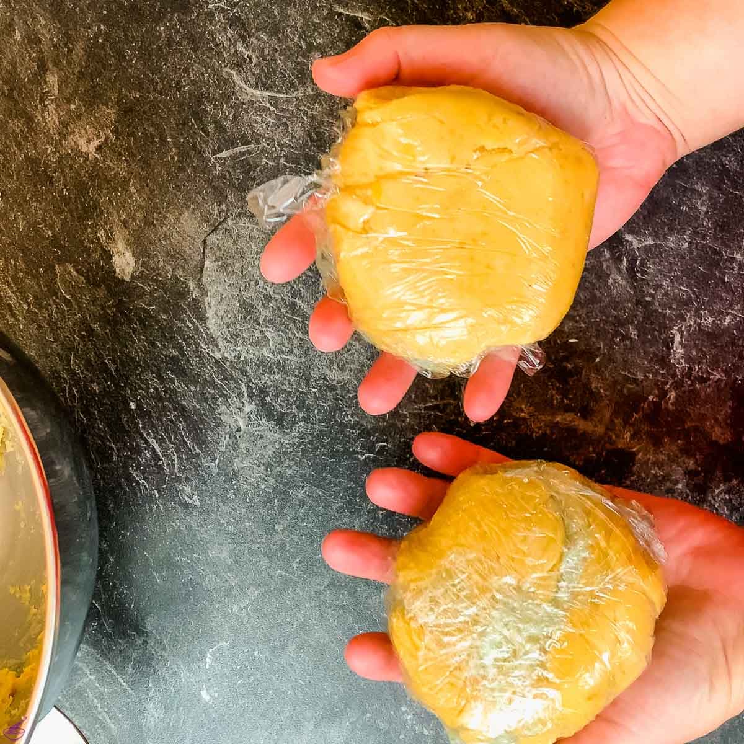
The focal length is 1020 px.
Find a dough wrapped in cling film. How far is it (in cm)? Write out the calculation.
Location: (447, 222)
Edge pixels: (271, 181), (578, 276)
Size in pixels = √((578 − 271)² + (276 − 181)²) = 321 px
Real size ≈ 11.3 cm
Depth = focal length × real size ÷ size in pixels = 1020 × 11.3 ÷ 321 = 35.9 cm
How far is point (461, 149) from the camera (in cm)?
35.2
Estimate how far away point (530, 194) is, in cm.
35.6
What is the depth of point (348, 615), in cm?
46.0
